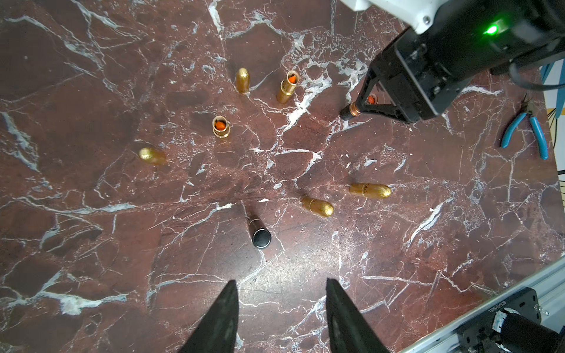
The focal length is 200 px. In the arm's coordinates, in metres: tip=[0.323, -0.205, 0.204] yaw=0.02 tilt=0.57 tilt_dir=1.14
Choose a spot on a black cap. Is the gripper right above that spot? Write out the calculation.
Black cap: pixel (262, 237)
Where the gripper would land: (254, 233)
Error right in the picture ≈ 0.008 m
Error up in the picture ≈ -0.003 m
Picture right, in the arm's axes = (cos(yaw), sin(yaw)) = (cos(0.02), sin(0.02)) = (1.000, 0.020)
Picture up, in the arm's axes = (-sin(yaw), cos(yaw)) = (-0.020, 1.000)
Move = error right * picture right + error up * picture up = 0.008 * (1.000, 0.020) + (-0.003) * (-0.020, 1.000) = (0.008, -0.003) m
Target = tip + move = (0.323, -0.205) + (0.008, -0.003) = (0.331, -0.208) m
Length of the move = sqrt(0.008^2 + (-0.003)^2) = 0.009 m
Lined up (within 0.02 m)? 0.009 < 0.02, so yes
